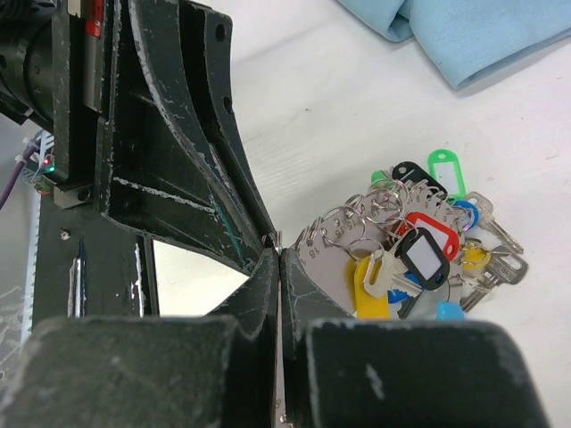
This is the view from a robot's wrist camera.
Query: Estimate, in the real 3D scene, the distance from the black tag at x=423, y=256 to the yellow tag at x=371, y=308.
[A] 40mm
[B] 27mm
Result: [A] 40mm
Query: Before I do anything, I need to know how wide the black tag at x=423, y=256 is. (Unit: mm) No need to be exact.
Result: 22mm
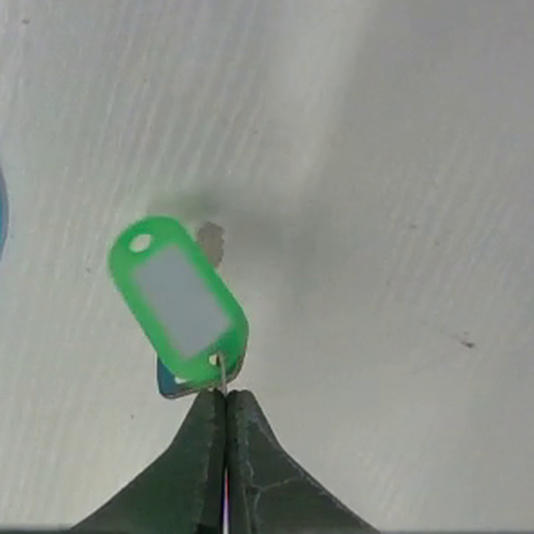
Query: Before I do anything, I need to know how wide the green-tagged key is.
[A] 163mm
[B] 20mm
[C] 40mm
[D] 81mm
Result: [B] 20mm
